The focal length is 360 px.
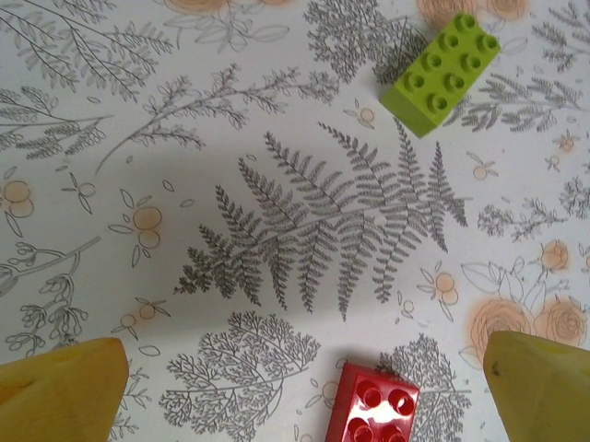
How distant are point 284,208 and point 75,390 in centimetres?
12.2

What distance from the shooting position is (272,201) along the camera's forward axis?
182mm

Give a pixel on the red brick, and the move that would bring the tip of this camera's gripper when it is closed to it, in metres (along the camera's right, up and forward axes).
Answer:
(371, 405), offset (0.030, -0.046, 0.062)

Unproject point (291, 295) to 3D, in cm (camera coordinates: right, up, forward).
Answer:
(-0.3, -3.6, 17.7)

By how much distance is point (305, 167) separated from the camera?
0.613 feet

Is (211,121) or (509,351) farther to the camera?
(211,121)

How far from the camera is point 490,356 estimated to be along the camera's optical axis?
9.2 cm

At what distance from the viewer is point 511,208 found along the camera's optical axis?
205 millimetres

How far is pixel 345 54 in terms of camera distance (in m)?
0.199

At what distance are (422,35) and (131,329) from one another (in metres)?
0.223

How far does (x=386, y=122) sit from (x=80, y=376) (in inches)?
7.00

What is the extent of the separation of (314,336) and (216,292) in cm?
5.3

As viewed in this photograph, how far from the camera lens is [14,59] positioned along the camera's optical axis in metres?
0.168

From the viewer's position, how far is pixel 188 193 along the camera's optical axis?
0.175m

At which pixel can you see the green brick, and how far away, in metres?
(442,73), 0.185 metres

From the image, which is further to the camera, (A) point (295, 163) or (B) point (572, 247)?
(B) point (572, 247)

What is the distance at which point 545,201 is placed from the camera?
210 millimetres

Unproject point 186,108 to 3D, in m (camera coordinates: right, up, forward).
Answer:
(-0.056, 0.057, 0.180)

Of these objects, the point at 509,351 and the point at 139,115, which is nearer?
the point at 509,351
